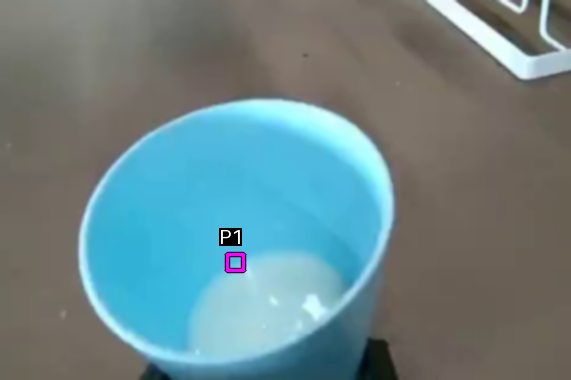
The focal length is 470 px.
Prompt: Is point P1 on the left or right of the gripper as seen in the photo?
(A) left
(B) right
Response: A

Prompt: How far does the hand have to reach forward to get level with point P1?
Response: 14 mm

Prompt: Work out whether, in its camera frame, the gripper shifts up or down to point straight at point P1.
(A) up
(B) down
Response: A

